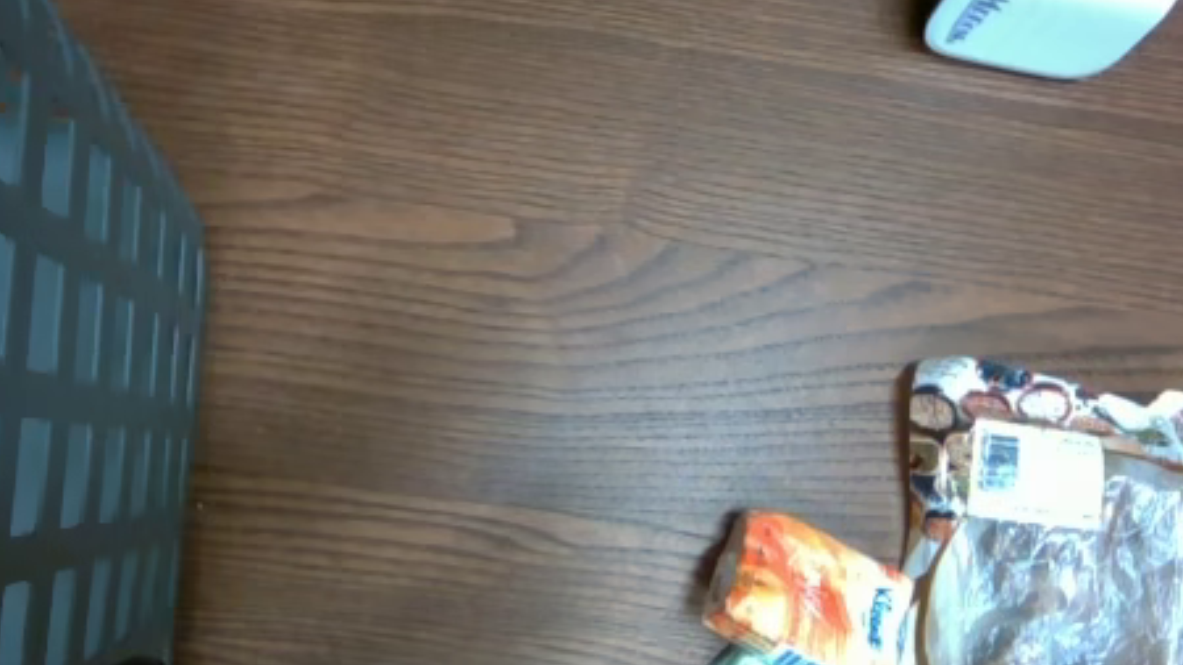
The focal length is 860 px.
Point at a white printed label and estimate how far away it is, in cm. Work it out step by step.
Position in the image: (1042, 474)
Edge pixels: (974, 467), (1102, 483)
Size in the image = √((1102 - 974)² + (483 - 467)²) = 129 px
True size ≈ 4.9 cm
Depth = focal length · true size / size in the image = 860 · 4.9 / 129 = 32.7 cm
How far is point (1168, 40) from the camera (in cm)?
40.2
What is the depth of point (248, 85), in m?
0.362
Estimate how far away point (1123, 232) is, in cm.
39.2
